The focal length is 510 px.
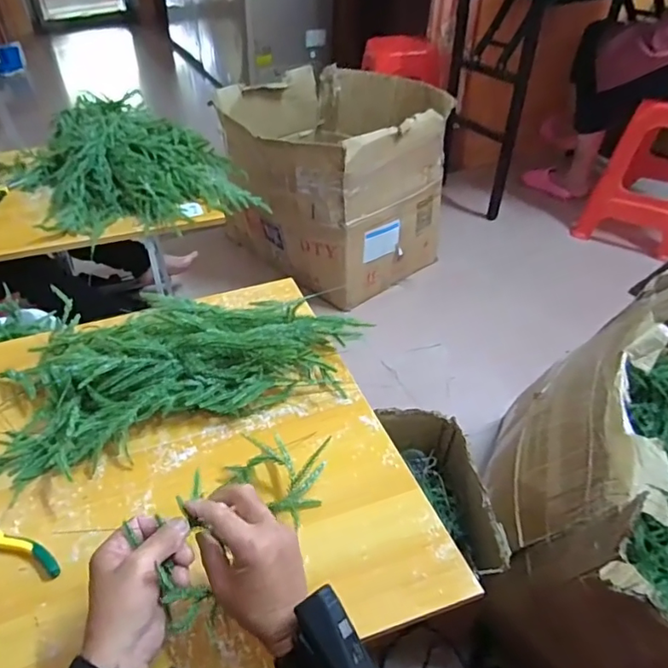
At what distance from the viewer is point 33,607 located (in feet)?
1.55

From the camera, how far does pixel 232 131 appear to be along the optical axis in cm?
150.2

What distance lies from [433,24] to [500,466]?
1.90 metres

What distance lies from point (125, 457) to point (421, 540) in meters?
0.36

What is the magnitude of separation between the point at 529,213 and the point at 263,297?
4.725 feet

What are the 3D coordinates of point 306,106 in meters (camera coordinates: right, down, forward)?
(-0.117, -0.829, 1.912)

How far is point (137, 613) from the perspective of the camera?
36.6 cm

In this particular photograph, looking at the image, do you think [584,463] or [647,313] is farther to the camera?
[647,313]

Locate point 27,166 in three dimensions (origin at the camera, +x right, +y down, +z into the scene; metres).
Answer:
(-0.769, -0.418, 1.212)

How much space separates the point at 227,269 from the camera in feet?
6.14

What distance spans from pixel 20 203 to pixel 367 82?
1.24 metres

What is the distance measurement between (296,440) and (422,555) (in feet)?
0.67

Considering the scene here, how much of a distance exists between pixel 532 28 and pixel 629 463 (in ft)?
4.99

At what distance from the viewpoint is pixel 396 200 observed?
151.8cm

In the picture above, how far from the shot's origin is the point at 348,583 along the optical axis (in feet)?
1.76

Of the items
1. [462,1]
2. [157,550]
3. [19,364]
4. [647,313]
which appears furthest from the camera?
[462,1]

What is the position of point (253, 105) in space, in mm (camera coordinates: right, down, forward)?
(-286, -771, 1749)

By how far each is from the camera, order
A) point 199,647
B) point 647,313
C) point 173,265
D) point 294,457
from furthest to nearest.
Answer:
point 173,265 → point 647,313 → point 294,457 → point 199,647

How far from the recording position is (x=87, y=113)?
1.18 m

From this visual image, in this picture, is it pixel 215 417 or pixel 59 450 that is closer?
pixel 59 450

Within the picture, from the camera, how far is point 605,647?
0.64 m

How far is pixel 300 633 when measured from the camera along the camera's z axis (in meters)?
0.39

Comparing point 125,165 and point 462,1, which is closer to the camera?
point 125,165
